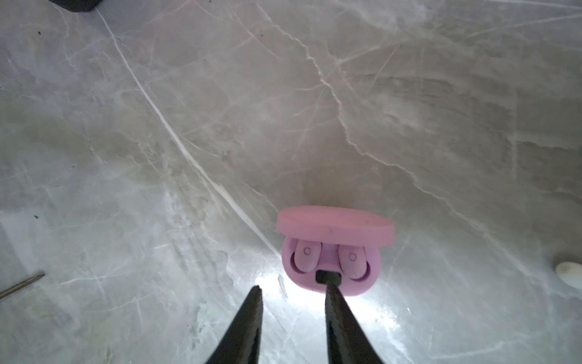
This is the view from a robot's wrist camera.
Aligning the TCP with the seated earbud seen at column 308, row 251 requires a shift to the right.
Measured from the camera, the seated earbud seen at column 308, row 251 is twelve centimetres away.
